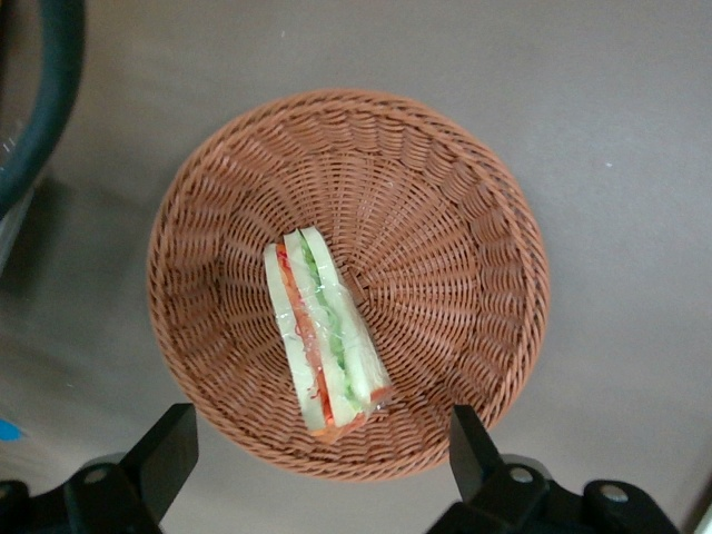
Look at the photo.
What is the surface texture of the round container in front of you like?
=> It has a woven, wicker-like texture.
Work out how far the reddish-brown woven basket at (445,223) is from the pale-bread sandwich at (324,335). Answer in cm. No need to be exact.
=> Approximately 13 cm
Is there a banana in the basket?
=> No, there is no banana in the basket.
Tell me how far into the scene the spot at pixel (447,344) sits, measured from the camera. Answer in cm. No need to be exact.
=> Approximately 35 cm
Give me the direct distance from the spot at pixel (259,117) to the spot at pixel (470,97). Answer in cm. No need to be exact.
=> Approximately 16 cm
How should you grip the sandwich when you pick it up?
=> Gently, without squashing it.
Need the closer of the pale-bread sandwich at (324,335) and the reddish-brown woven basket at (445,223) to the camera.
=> The pale-bread sandwich
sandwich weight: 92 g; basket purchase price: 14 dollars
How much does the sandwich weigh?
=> The sandwich weighs 92 g.
